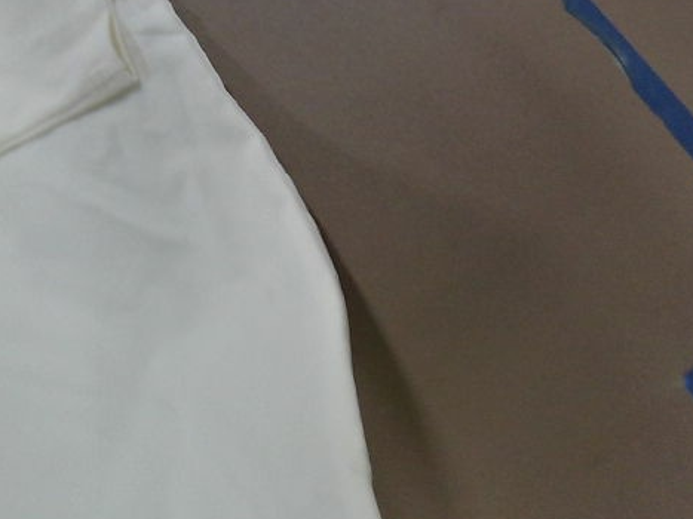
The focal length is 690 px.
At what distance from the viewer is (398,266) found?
29.0 centimetres

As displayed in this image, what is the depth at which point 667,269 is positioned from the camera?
0.870 ft

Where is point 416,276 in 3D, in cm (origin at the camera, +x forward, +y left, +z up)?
(28.8, -2.9, -0.7)

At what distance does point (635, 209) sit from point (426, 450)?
0.127 metres

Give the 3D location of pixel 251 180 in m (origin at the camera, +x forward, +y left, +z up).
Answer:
(0.302, 0.042, 0.035)

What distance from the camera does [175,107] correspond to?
12.33 inches

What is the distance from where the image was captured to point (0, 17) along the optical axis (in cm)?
33.4

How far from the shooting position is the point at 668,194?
0.265 metres

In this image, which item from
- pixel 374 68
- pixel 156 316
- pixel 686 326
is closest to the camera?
pixel 686 326

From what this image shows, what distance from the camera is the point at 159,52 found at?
0.316m

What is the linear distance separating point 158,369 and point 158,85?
13.2 centimetres

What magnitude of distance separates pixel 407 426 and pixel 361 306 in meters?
0.053

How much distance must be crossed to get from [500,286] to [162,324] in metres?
0.152

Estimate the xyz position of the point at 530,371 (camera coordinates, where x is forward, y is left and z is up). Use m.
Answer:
(0.277, -0.073, -0.045)

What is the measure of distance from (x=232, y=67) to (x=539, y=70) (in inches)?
5.30

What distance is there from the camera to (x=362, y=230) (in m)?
0.294

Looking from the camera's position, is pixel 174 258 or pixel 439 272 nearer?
pixel 439 272

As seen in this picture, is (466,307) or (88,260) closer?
(466,307)

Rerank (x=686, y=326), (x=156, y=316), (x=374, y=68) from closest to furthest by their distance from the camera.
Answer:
(x=686, y=326) < (x=374, y=68) < (x=156, y=316)

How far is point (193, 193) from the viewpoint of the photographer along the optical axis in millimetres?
310

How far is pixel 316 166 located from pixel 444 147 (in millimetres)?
56

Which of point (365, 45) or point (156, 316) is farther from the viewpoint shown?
point (156, 316)

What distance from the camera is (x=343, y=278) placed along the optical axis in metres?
0.296
